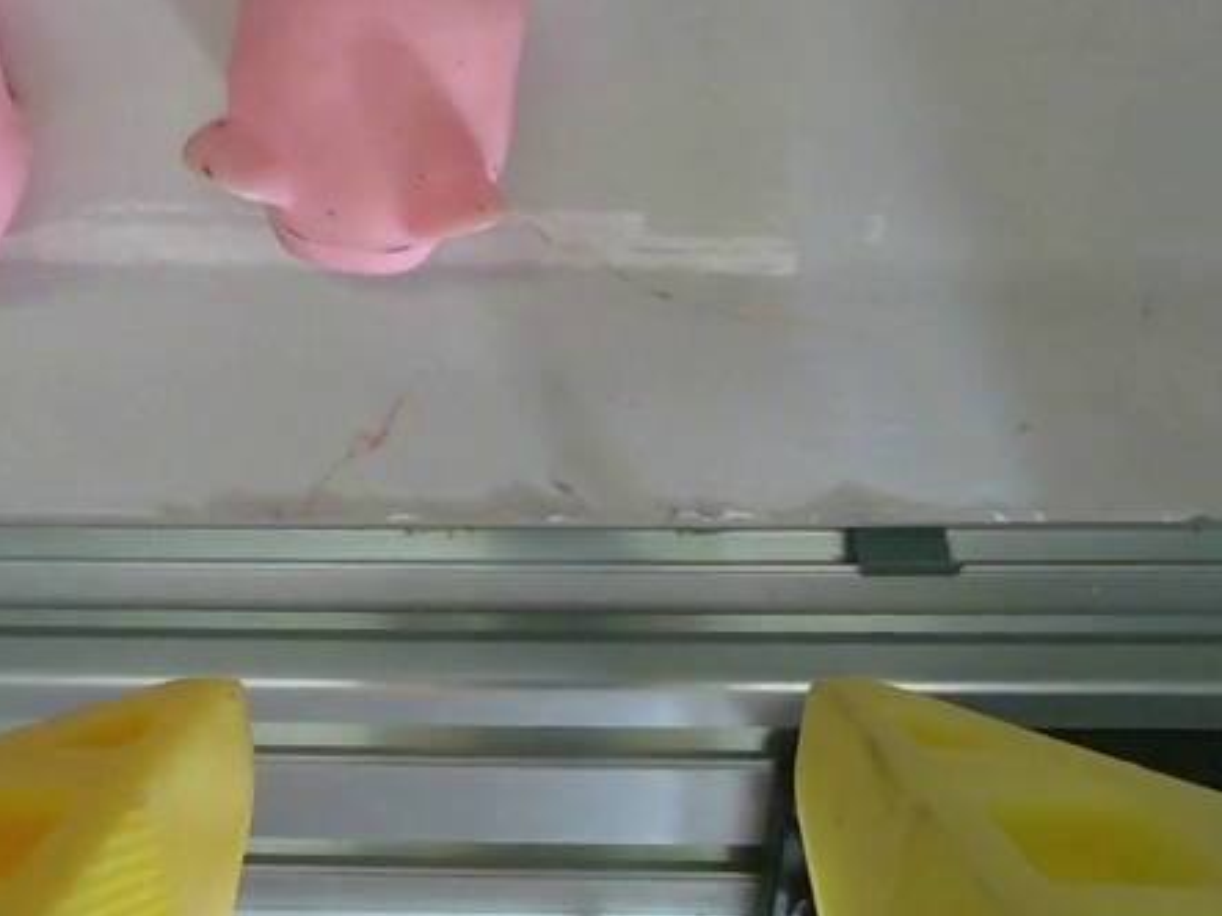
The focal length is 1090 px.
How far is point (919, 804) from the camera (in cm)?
6.9
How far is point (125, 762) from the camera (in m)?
0.07
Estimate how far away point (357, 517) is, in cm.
16.2
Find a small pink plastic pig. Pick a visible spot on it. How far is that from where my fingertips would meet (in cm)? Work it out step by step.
Where the fingertips would meet: pixel (528, 735), depth ≈ 9.4 cm
Small pink plastic pig: pixel (382, 23), depth ≈ 11.0 cm
Forward = object depth - fingertip depth = 11.0 - 9.4 = 1.6 cm
Right of the fingertips ≈ -1.5 cm
Down from the fingertips ≈ -6.6 cm
Straight-line distance = √(forward² + right² + down²) = √(1.6² + (-1.5)² + (-6.6)²) = 7.0 cm
